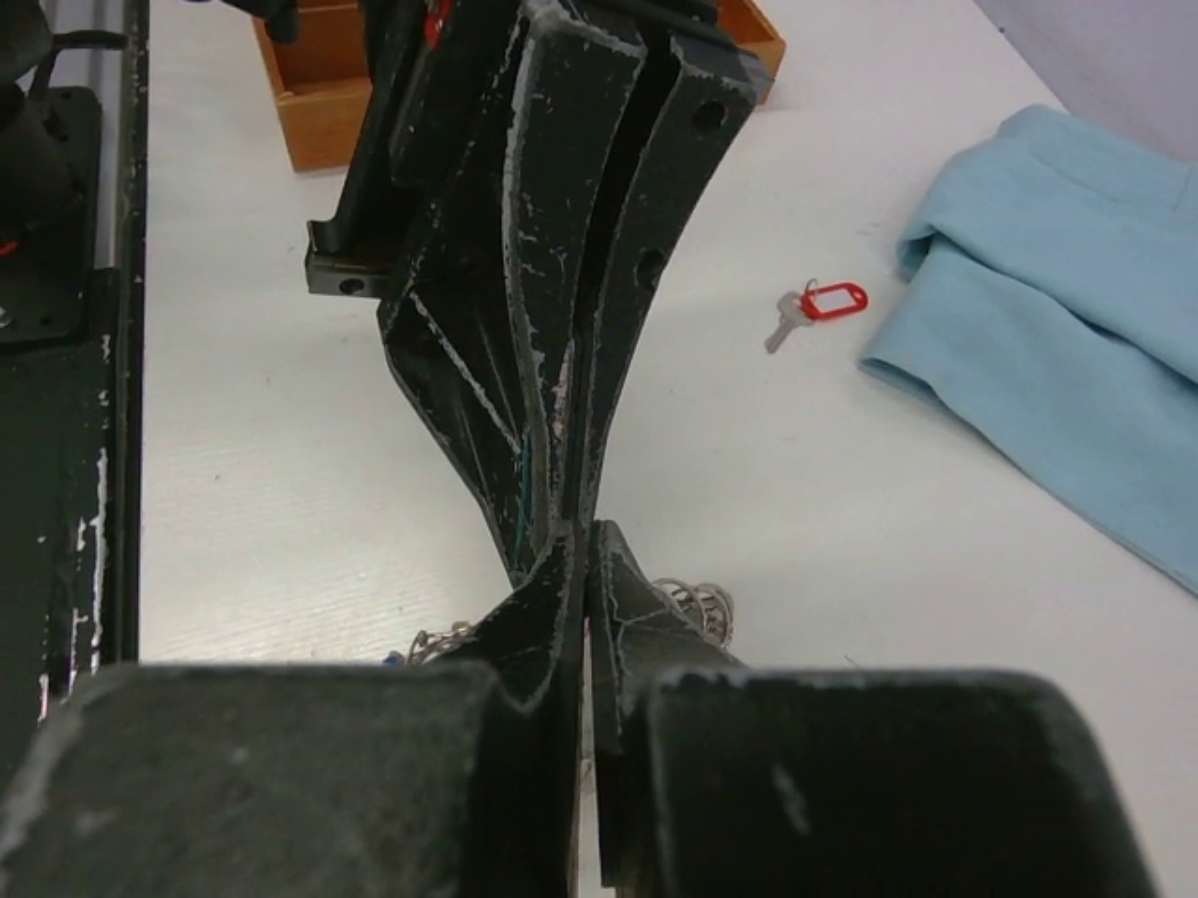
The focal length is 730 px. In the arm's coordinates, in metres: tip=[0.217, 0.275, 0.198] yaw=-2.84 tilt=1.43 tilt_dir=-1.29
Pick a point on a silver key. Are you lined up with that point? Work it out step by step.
Silver key: at (792, 317)
Where the gripper would land if it went straight down: (526, 718)
Error right in the image ≈ 0.150 m
Error up in the image ≈ 0.236 m
Image right, in the arm's axes = (cos(yaw), sin(yaw)) = (cos(-2.84), sin(-2.84)) = (-0.955, -0.297)
Image up, in the arm's axes = (-sin(yaw), cos(yaw)) = (0.297, -0.955)
Move = error right × image right + error up × image up = 0.150 × (-0.955, -0.297) + 0.236 × (0.297, -0.955) = (-0.073, -0.270) m
New position = tip + move = (0.217, 0.275) + (-0.073, -0.270) = (0.144, 0.005) m
Length of the move = √((-0.073)² + (-0.270)²) = 0.280 m
Lined up (within 0.02 m)? 0.280 ≥ 0.02, so no
